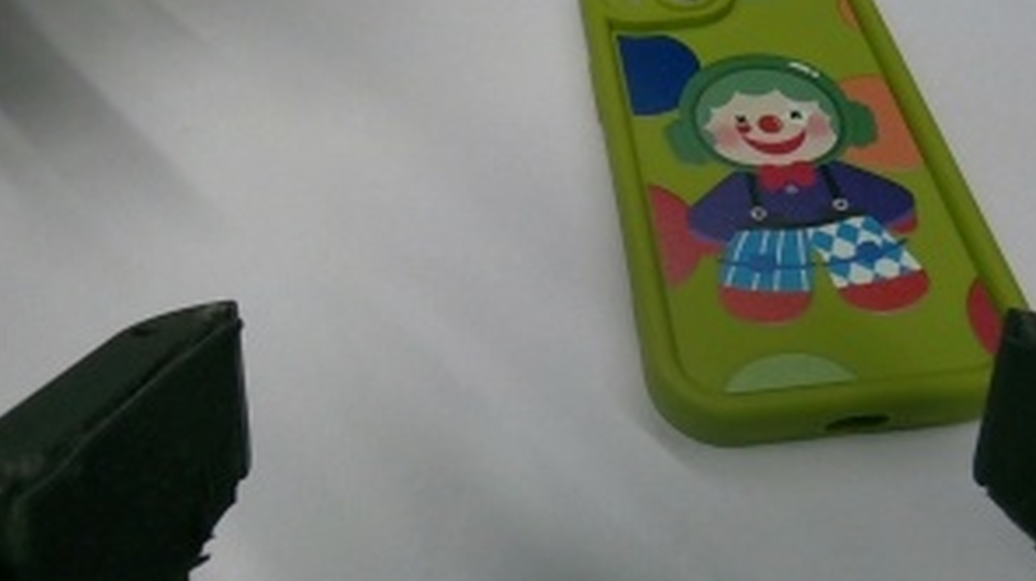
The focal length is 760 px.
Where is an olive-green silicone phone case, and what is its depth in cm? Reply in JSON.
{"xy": [827, 292], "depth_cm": 15.3}
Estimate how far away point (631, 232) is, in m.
0.165
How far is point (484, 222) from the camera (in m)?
0.183
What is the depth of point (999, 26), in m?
0.203
